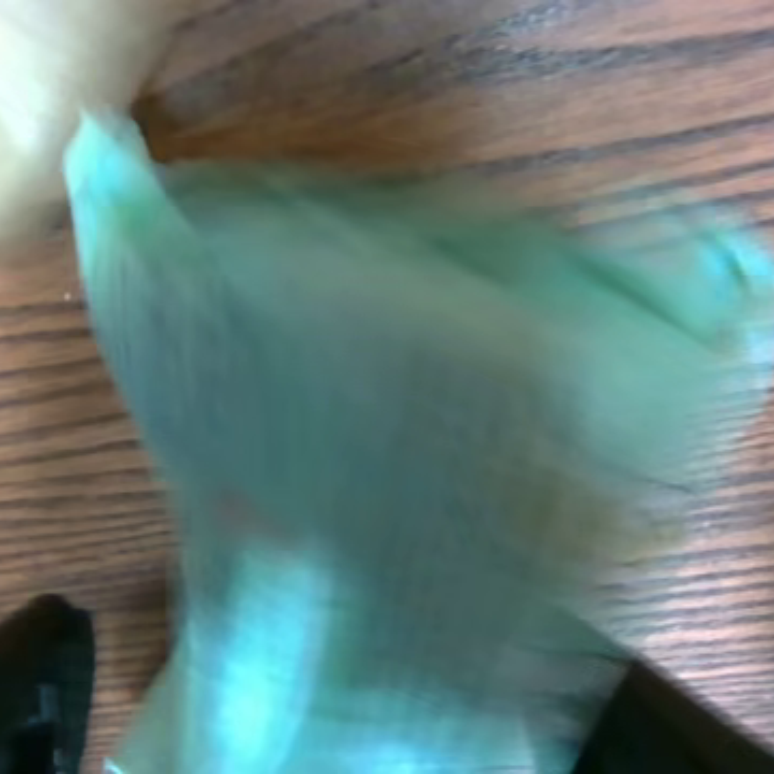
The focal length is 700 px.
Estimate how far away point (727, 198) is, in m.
0.097
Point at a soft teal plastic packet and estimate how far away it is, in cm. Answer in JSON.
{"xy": [409, 431], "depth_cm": 11.1}
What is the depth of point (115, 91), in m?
0.098
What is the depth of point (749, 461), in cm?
11.2
